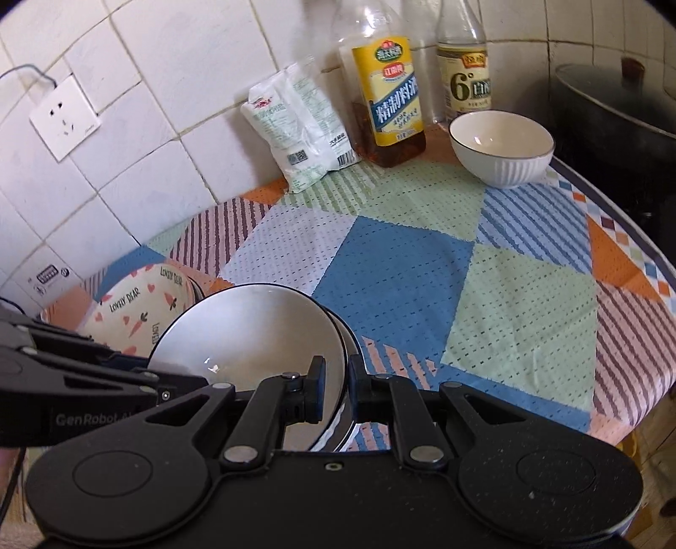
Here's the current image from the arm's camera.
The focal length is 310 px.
1. Which has the lower depth value, the surface at (422, 194) or the surface at (313, 178)?
The surface at (422, 194).
2. Looking at this photo, what's the depth of the surface at (378, 46)?
That's 0.252 m.
3. How far into the scene is the surface at (243, 353), counting from the camera?
Depth: 0.182 m.
4. How far away does the surface at (343, 57) sit from the point where this was shot?
0.287 m from the camera.
